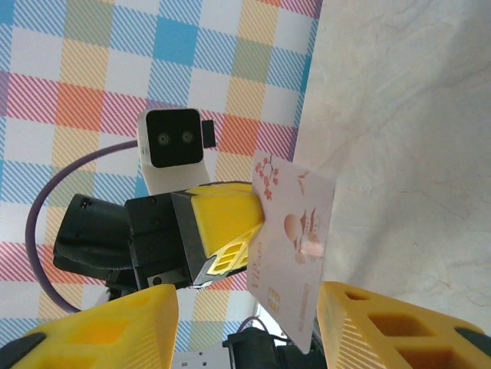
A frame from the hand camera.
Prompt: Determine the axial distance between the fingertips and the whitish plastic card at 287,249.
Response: About 4.4 cm

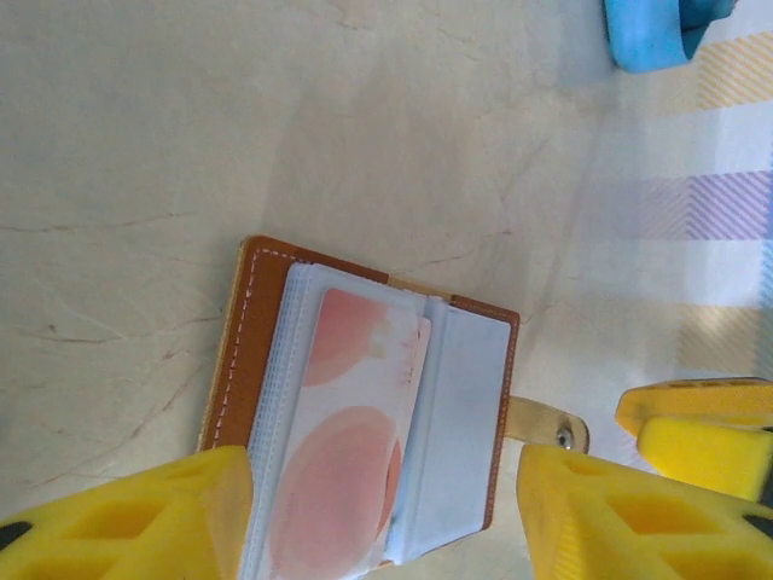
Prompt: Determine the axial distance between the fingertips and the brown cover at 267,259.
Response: About 4.4 cm

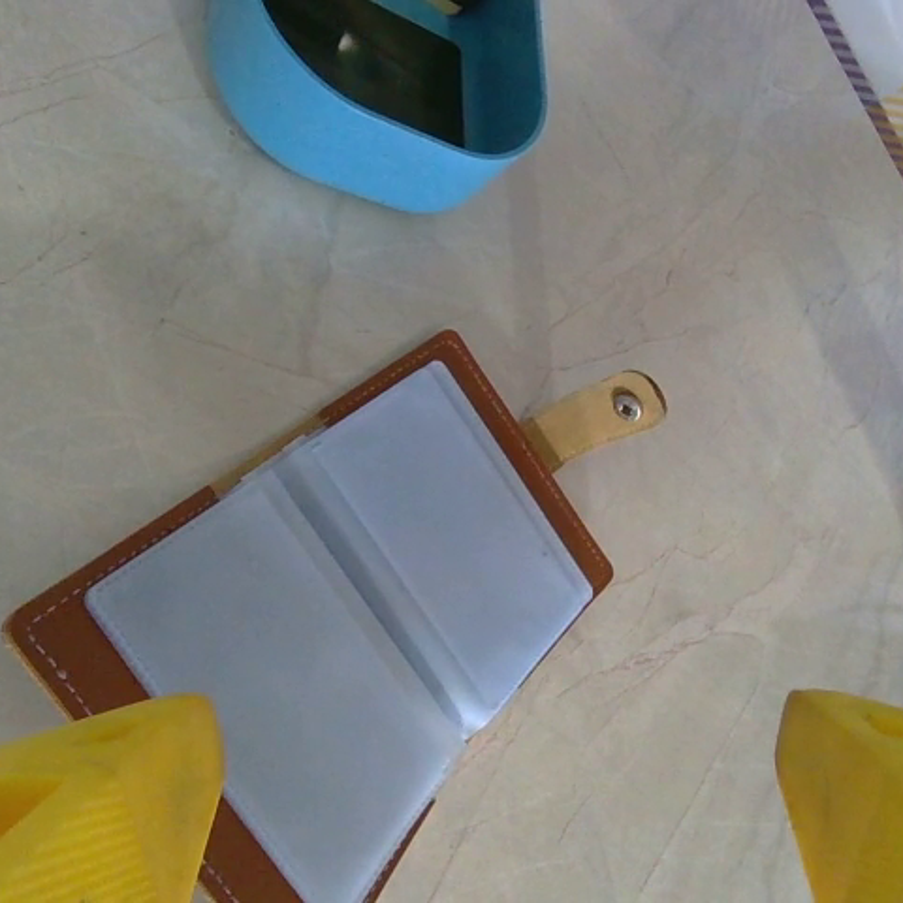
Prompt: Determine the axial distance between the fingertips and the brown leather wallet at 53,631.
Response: About 4.6 cm

